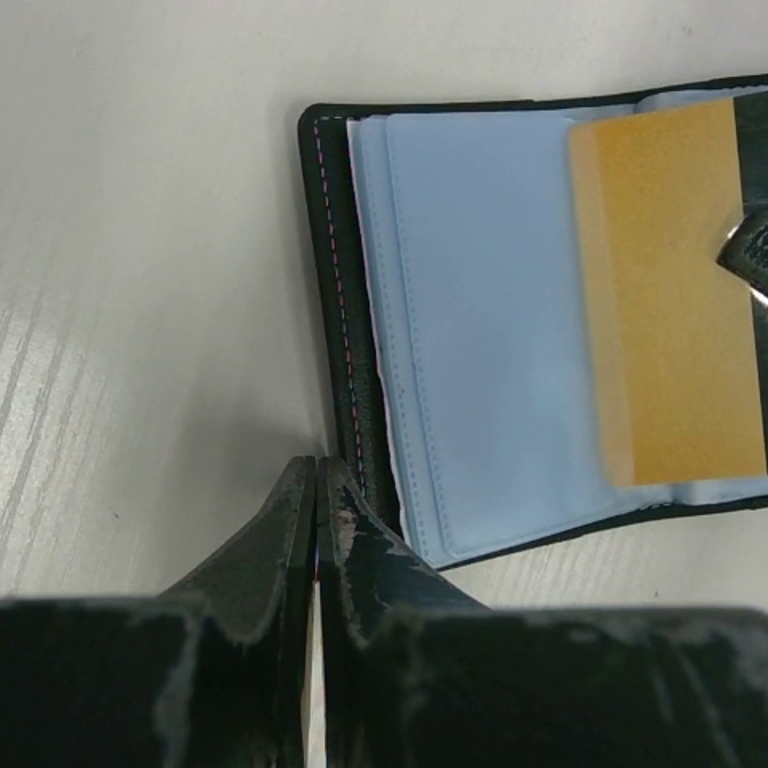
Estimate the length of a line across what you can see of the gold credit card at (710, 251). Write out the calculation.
Physical size ~ 8.3 cm
Edges: (698, 104), (730, 476)
Size in pixels = sqrt((730 - 698)**2 + (476 - 104)**2) = 373 px
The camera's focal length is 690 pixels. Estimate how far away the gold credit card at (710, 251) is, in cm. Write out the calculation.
Depth = focal length * physical size / size in pixels = 690 * 8.3 / 373 = 15.4 cm
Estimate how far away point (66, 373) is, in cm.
13.9
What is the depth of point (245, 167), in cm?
14.6
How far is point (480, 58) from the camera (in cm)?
15.8
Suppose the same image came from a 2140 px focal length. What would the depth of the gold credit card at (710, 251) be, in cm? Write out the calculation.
Depth = focal length * physical size / size in pixels = 2140 * 8.3 / 373 = 47.6 cm
